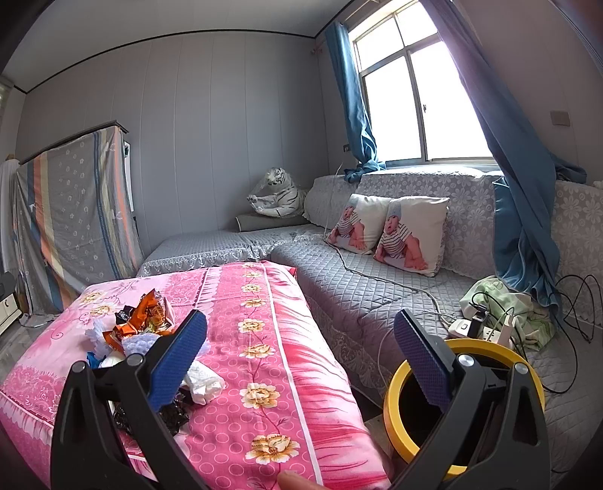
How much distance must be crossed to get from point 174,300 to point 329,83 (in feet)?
9.246

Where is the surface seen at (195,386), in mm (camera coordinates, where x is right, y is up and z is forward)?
(-120, -161, 206)

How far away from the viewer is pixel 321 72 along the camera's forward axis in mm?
2366

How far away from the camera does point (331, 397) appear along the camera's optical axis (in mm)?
247

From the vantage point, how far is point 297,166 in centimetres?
256.8

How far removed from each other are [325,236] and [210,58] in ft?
8.059

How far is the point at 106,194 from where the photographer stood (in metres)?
1.412

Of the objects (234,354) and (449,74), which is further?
(449,74)

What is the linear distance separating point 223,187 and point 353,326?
6.845 ft

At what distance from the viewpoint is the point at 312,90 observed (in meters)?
2.434

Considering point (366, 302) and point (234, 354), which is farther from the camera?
point (366, 302)

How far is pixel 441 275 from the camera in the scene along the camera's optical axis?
0.886 m

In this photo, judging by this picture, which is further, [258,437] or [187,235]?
[187,235]

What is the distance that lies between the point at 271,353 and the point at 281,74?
2.946 m

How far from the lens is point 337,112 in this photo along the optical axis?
2.316 meters

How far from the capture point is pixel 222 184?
2.304 metres

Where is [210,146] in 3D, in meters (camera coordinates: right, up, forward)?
(-0.961, 1.041, 2.163)
